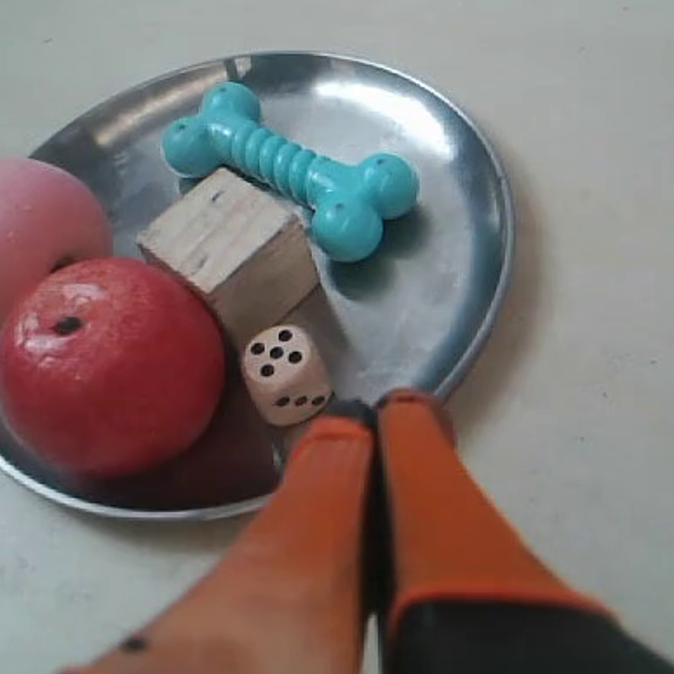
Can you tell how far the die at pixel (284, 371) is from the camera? 324 millimetres
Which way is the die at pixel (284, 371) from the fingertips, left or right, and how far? 34 millimetres left
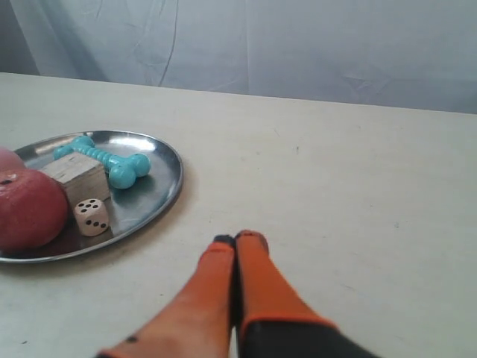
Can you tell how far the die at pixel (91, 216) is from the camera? 375 millimetres
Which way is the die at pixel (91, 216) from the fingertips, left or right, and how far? 145 millimetres left
